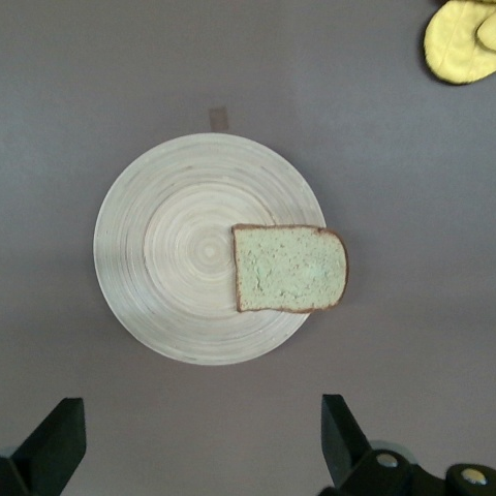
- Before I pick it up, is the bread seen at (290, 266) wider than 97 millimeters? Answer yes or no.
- Yes.
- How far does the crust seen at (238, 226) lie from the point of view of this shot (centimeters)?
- About 52 centimeters.
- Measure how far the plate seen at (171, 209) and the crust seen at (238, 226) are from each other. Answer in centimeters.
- About 9 centimeters.
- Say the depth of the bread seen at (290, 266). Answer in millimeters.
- About 496 millimeters.
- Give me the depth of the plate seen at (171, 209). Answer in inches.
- About 21 inches.
